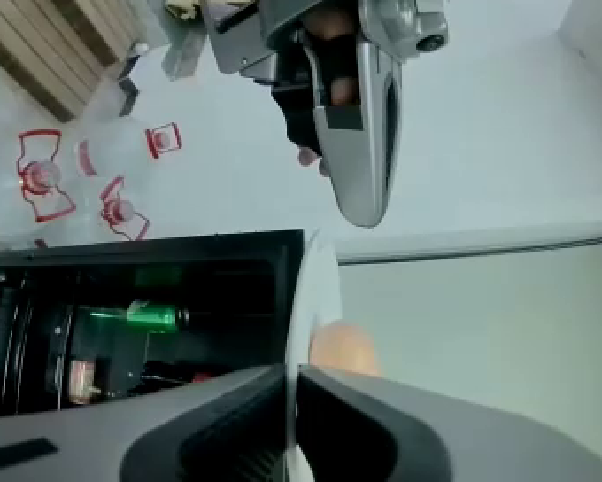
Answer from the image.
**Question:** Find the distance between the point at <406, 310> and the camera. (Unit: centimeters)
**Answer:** About 90.1 centimeters from the camera.

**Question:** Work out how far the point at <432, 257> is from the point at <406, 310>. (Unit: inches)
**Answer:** It comes to 8.6 inches.

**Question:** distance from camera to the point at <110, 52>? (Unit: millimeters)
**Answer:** The point at <110, 52> sits about 876 millimeters away.

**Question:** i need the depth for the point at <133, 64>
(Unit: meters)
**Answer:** About 1.131 meters from the camera.

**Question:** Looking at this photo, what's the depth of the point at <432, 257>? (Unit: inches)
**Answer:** About 36.7 inches.

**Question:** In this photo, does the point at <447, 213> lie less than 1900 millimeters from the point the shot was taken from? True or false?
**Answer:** true

